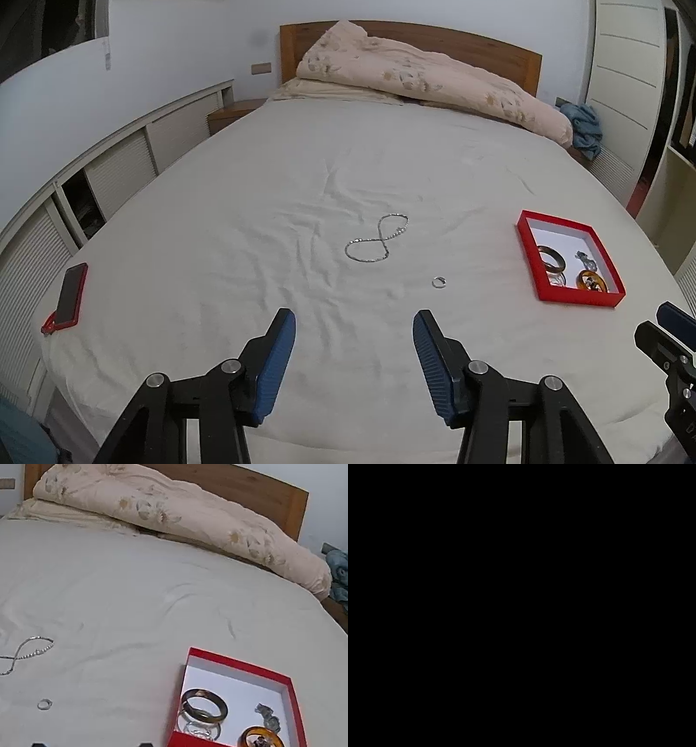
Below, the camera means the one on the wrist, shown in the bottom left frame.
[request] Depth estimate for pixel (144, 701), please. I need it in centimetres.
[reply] 42.5 centimetres.
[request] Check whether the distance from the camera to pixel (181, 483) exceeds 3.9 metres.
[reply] No.
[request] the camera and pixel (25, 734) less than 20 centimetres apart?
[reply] No.
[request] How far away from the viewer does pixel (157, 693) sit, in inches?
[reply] 17.7 inches.
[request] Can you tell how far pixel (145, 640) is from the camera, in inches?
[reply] 22.9 inches.
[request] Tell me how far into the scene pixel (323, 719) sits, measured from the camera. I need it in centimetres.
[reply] 51.0 centimetres.
